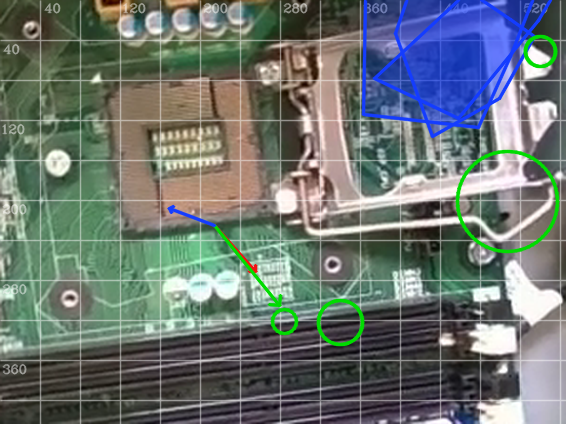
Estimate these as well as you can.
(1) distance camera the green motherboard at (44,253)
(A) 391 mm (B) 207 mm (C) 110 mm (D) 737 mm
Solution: B
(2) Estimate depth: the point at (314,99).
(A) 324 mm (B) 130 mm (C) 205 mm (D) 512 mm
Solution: C
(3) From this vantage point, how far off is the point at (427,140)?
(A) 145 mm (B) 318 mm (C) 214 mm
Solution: C
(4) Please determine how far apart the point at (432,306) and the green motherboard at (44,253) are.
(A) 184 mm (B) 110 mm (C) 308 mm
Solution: B
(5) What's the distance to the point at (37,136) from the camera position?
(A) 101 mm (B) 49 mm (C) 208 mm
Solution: C
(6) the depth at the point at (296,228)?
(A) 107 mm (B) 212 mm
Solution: B
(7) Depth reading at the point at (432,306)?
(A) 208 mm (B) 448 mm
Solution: A
